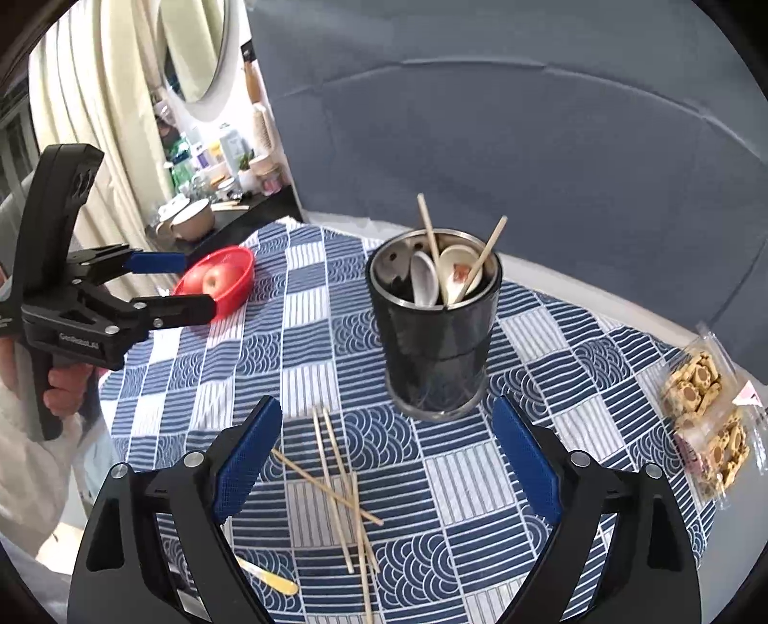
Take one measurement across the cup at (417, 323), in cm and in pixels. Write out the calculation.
Real size ≈ 9.2 cm
Edges: (375, 318), (490, 334)
Size in the image = √((490 − 375)² + (334 − 318)²) = 116 px
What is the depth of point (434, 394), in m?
0.267
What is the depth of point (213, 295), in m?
0.420
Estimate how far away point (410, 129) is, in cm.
39.4
